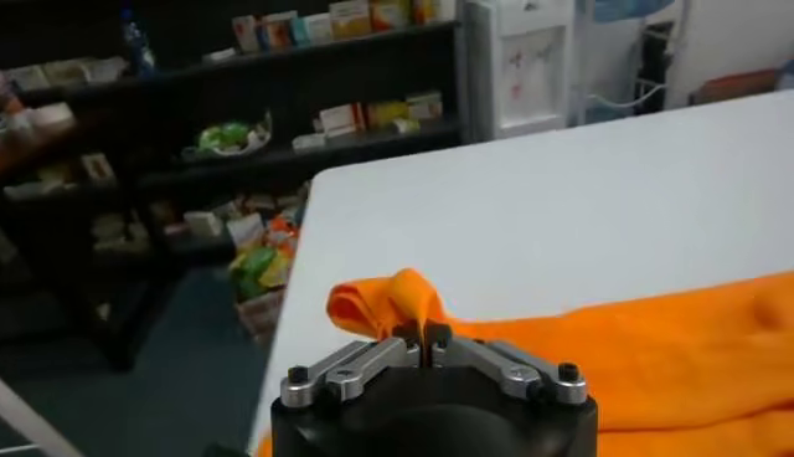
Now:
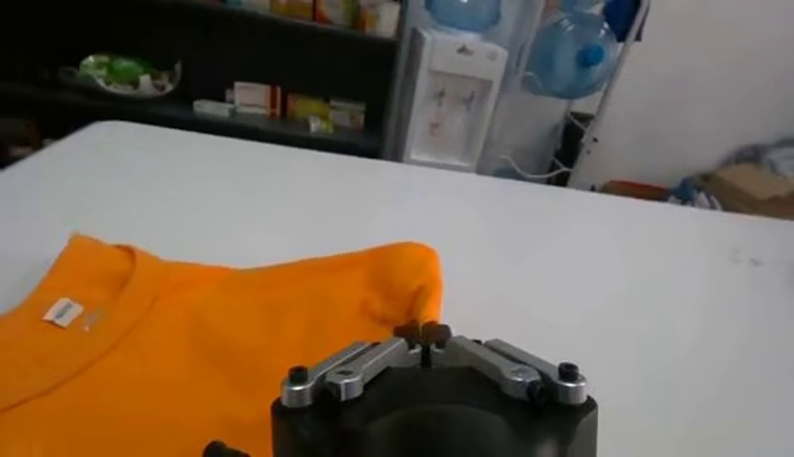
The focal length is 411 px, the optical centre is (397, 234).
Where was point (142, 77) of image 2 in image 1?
[249, 135]
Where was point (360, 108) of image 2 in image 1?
[436, 96]
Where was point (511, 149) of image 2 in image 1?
[595, 86]
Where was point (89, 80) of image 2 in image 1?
[208, 152]
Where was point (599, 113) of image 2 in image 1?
[685, 15]
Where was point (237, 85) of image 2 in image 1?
[322, 113]
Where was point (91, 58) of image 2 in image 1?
[205, 133]
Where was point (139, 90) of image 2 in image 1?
[249, 146]
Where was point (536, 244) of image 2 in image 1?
[741, 158]
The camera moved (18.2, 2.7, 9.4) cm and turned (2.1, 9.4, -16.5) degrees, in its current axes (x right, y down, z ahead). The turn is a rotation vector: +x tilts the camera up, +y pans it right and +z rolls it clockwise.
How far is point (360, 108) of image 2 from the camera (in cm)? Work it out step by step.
Match in image 1: (436, 96)
Lens distortion: small
Corrected for the turn = (436, 96) rotated by (-2.1, -9.4, 16.5) degrees = (404, 120)
Disparity in x = 404 - 360 = 44 px
Pixels from centre = 404 - 397 = 7 px
Depth = (focal length * move right - pixels from centre * move ahead) / disparity = (411 * 18.2 - 7 * 9.4) / 44 = (7480.2 - 65.8) / 44 = 7414.4 / 44 = 168.5 cm
